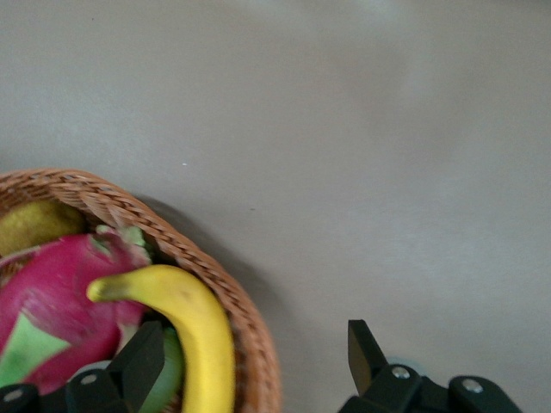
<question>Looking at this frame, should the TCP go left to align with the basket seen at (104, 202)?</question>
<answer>Yes.</answer>
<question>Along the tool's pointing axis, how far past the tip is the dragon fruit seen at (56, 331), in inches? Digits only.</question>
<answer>2.3</answer>
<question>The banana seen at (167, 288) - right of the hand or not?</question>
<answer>No.</answer>
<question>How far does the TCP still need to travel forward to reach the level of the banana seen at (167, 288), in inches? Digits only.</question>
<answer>3.5</answer>
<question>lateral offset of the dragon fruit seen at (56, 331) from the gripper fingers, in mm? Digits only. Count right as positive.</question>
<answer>-139</answer>
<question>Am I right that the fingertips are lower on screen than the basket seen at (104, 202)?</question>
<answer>Yes.</answer>
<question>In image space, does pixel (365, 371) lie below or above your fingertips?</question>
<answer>Below.</answer>
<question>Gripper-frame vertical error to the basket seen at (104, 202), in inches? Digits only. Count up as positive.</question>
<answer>2.0</answer>
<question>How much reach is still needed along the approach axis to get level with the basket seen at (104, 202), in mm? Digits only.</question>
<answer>124</answer>
